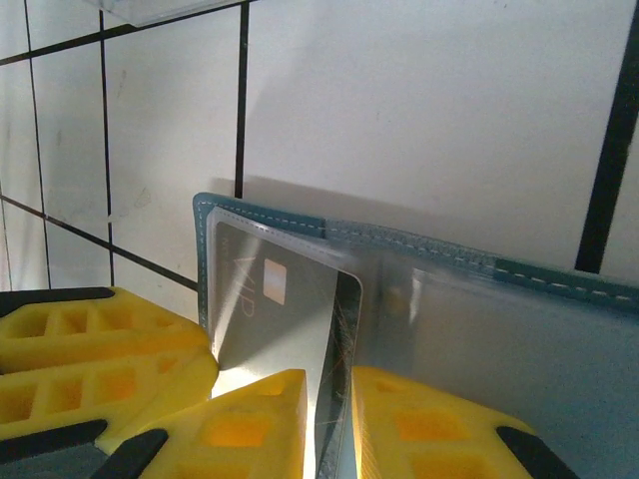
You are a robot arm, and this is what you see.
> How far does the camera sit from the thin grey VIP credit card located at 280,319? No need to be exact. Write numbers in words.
Eleven centimetres
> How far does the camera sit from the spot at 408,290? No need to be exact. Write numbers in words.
Nine centimetres
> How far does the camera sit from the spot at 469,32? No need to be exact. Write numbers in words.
Eight centimetres
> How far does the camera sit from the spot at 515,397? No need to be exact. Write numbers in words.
Eight centimetres
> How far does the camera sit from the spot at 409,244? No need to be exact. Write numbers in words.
Nine centimetres
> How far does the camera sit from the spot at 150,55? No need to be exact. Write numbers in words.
Sixteen centimetres
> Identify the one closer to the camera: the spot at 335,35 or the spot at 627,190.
The spot at 627,190
